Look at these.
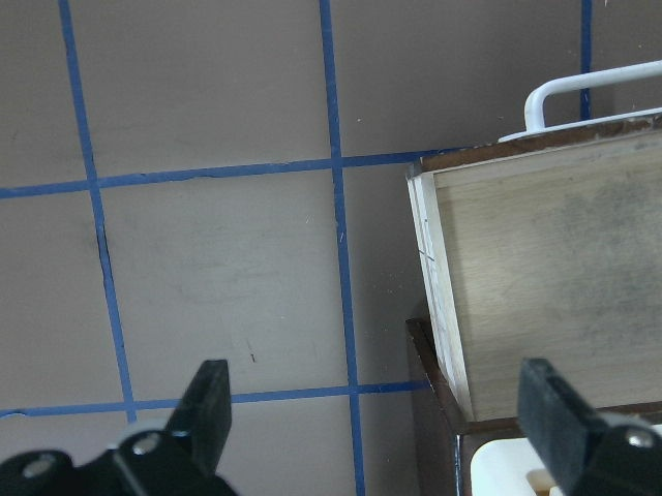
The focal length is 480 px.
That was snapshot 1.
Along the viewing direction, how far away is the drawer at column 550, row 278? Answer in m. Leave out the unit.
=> 0.362
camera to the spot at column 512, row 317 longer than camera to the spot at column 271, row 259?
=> No
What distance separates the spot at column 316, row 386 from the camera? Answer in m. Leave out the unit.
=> 0.511
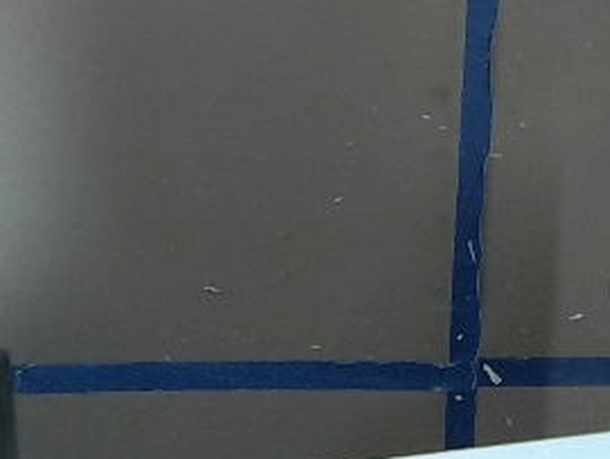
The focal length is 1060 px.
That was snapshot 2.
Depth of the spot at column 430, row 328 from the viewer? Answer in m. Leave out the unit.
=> 0.346
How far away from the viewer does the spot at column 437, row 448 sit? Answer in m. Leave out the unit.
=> 0.358
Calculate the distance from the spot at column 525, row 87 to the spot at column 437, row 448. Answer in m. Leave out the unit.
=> 0.122
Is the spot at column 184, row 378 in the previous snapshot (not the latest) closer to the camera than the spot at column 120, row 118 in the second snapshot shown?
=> No
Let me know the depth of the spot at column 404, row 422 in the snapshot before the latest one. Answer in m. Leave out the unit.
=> 0.518
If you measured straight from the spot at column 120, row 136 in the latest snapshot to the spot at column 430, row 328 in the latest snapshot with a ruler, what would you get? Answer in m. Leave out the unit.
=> 0.116
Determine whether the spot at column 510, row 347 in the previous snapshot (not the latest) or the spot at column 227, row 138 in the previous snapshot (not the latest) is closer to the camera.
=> spot at column 510, row 347 in the previous snapshot (not the latest)
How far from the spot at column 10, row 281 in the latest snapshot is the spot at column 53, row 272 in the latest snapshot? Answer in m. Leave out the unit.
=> 0.014
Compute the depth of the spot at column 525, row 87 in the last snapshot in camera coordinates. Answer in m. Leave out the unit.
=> 0.325
